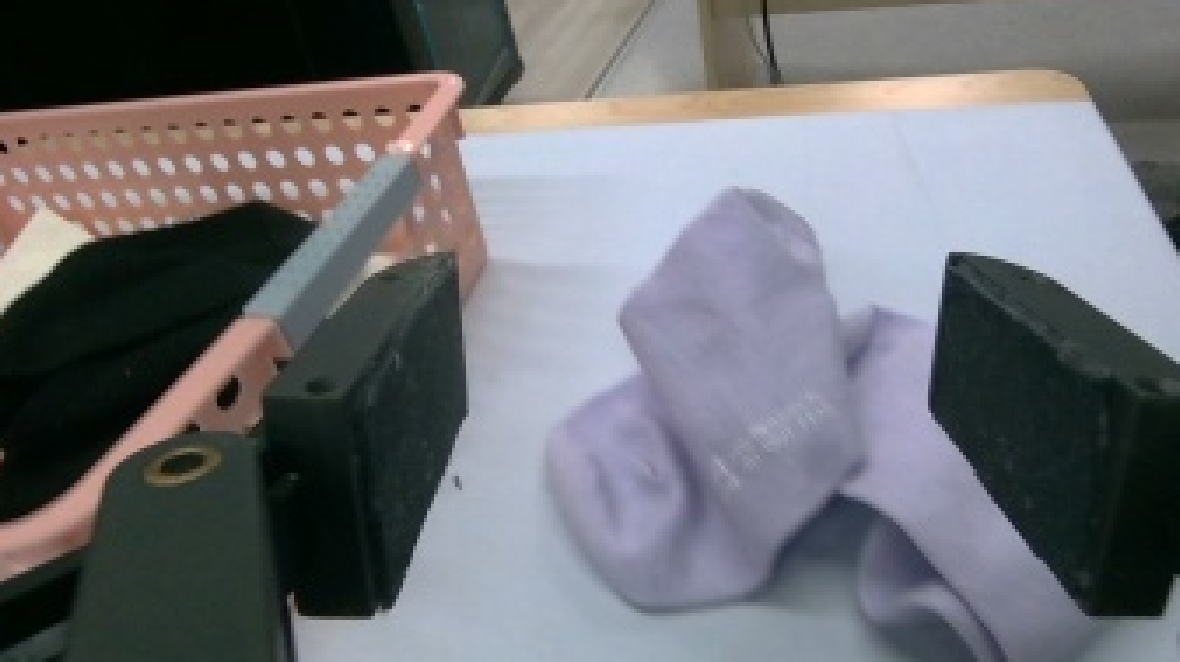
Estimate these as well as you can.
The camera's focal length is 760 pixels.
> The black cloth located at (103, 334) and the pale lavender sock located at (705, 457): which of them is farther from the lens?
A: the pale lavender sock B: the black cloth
B
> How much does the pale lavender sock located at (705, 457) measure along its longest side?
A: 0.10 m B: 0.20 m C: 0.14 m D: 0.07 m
A
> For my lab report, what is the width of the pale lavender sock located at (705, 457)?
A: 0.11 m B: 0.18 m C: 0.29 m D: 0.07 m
D
